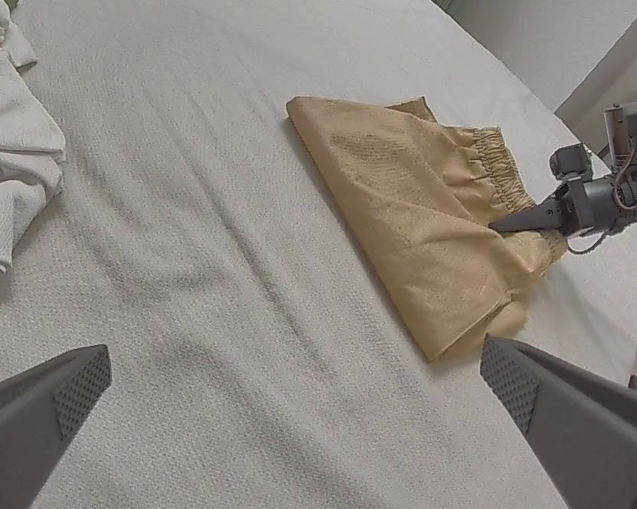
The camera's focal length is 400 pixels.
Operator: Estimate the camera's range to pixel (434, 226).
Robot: It's 31.8 cm away.
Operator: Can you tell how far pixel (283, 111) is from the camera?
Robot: Around 36.8 cm.
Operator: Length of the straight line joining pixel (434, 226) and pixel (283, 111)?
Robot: ~18.0 cm
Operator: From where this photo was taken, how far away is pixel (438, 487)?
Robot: 24.0 cm or so.
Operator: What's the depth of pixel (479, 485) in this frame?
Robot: Roughly 25.3 cm.
